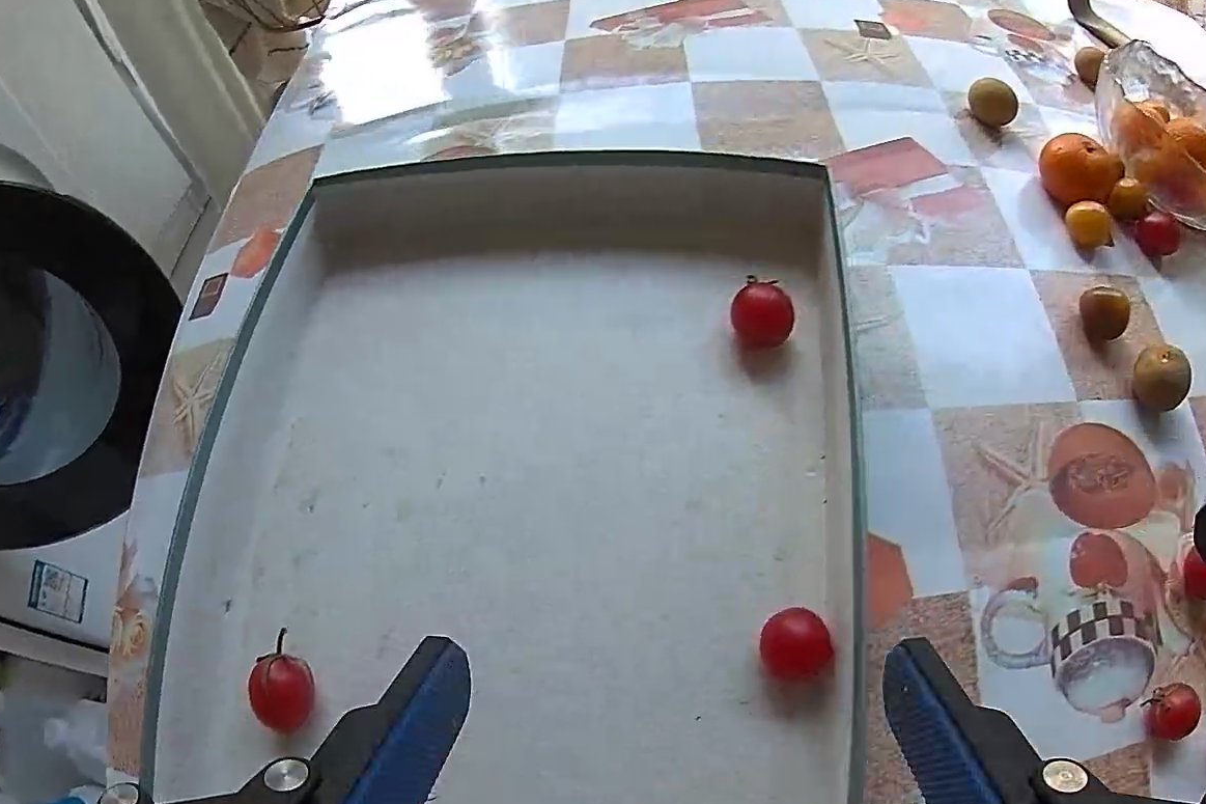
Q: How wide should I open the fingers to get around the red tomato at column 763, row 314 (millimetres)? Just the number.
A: 21
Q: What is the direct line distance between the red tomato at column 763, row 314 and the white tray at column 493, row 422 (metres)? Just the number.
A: 0.096
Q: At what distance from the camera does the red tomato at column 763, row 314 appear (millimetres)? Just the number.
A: 202
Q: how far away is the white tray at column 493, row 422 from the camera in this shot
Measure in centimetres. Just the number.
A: 20.7
